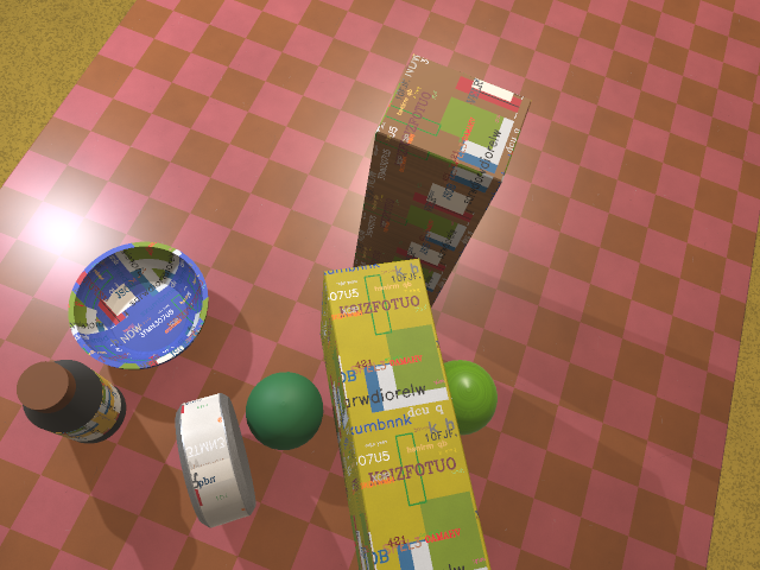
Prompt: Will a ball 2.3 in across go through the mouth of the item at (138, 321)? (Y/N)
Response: Y

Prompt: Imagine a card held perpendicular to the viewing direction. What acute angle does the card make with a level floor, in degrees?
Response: 22

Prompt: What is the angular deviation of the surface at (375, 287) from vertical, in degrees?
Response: 90

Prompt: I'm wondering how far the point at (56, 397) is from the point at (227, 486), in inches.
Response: 4.6

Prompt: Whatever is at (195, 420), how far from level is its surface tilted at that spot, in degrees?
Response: 32

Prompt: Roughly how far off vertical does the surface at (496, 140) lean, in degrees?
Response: 90

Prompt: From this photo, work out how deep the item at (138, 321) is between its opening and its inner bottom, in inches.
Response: 1.2

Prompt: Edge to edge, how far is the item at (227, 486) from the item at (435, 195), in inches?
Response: 5.4

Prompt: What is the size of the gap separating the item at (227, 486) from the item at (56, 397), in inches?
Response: 1.9

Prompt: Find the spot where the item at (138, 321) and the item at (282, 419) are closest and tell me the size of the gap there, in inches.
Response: 2.3

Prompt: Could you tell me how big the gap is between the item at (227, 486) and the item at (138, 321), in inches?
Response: 1.4

